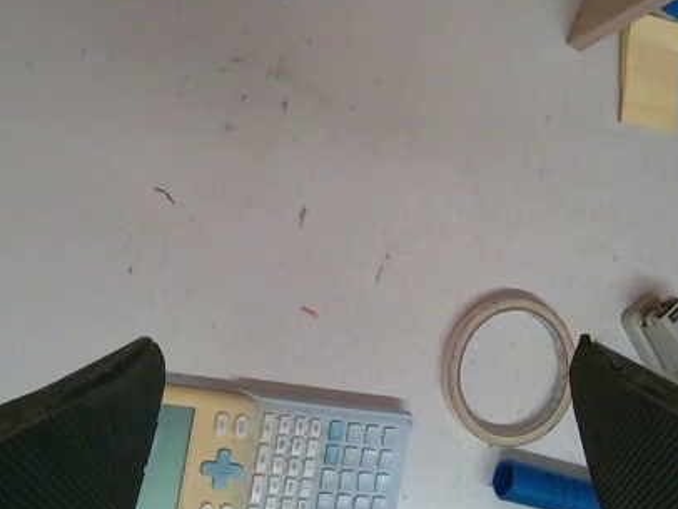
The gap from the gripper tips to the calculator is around 22.1 cm.
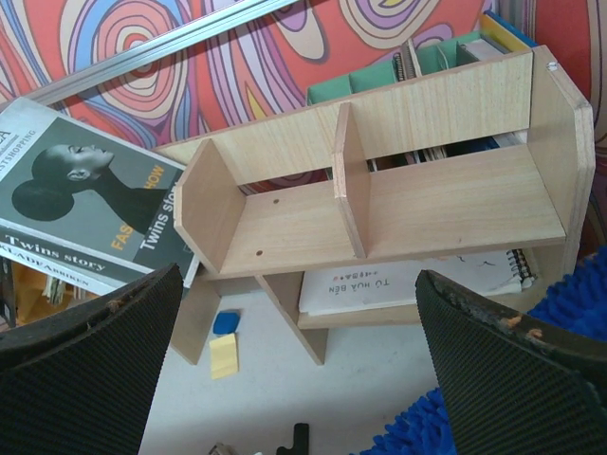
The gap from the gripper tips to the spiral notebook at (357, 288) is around 37.5 cm.
